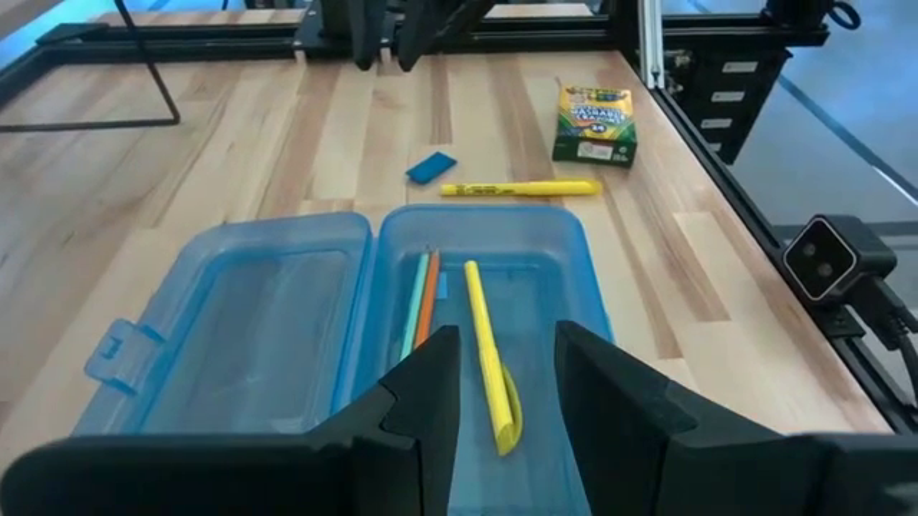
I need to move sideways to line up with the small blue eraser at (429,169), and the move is 4.2 centimeters left.
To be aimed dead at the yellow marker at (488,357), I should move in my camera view down.
